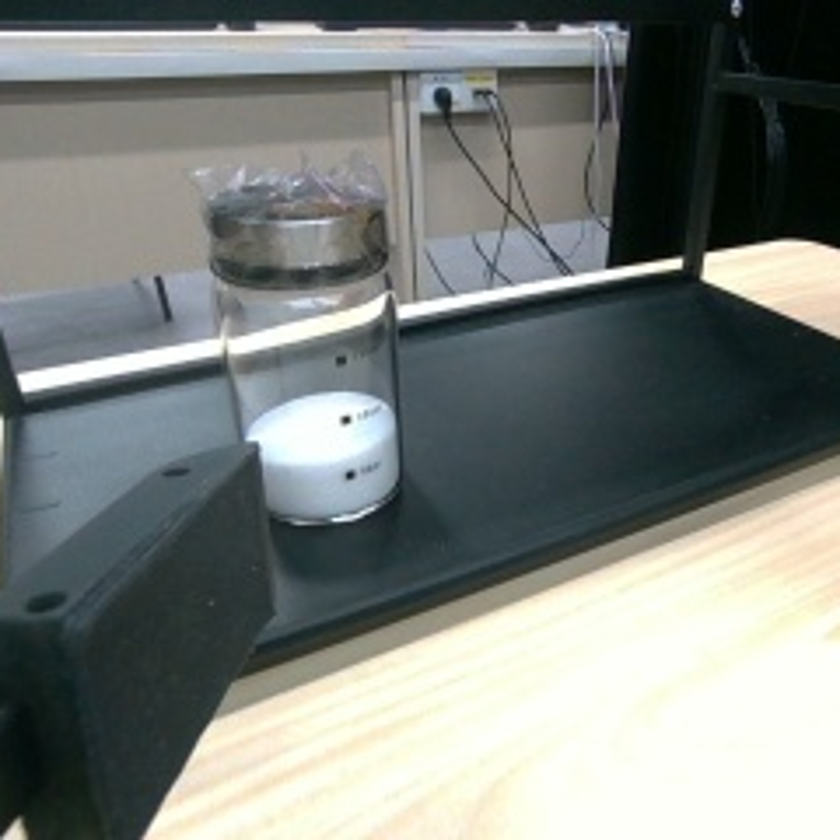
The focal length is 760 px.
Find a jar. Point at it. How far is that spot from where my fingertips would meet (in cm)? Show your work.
Where the fingertips would meet: pixel (599, 471), depth ≈ 11.4 cm
Jar: pixel (306, 302), depth ≈ 22.5 cm
Ahead = object depth - fingertip depth = 22.5 - 11.4 = 11.1 cm
Right of the fingertips ≈ -7.7 cm
Down from the fingertips ≈ -4.3 cm
Total distance = √(ahead² + right² + down²) = √(11.1² + (-7.7)² + (-4.3)²) = 14.2 cm
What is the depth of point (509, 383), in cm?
36.6
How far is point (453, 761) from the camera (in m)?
0.195
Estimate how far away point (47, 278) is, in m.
1.352
